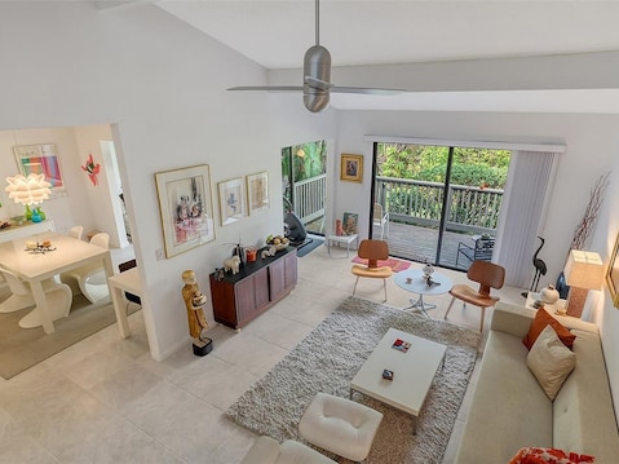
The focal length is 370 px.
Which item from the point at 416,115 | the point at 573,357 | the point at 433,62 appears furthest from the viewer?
the point at 416,115

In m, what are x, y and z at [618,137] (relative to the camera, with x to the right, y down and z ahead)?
(3.83, -1.17, 4.63)

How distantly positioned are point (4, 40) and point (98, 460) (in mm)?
3243

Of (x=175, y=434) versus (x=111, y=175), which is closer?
(x=175, y=434)

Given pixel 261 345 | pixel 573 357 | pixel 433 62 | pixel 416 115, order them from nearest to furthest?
pixel 573 357 → pixel 433 62 → pixel 261 345 → pixel 416 115

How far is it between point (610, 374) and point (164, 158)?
4.35m

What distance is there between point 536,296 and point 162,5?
5.15 m

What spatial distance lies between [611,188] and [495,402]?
3.17 m

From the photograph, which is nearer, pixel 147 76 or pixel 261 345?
pixel 147 76

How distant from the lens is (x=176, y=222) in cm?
411

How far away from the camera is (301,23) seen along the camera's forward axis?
3.34 m

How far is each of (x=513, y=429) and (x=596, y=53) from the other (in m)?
3.09

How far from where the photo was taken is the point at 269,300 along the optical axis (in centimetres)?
523

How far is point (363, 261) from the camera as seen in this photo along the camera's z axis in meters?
6.76

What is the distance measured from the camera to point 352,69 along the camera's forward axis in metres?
4.15

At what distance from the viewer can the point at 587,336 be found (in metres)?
3.39

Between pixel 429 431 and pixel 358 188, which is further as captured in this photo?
pixel 358 188

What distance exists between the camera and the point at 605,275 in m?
3.69

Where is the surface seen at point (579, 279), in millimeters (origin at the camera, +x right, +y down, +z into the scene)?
(2698, 478, 3727)

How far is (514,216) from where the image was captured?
5.59 meters

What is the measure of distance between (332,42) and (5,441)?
463 centimetres

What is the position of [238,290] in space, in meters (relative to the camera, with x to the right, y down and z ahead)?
(-0.88, 0.72, 4.61)

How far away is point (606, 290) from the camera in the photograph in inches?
140
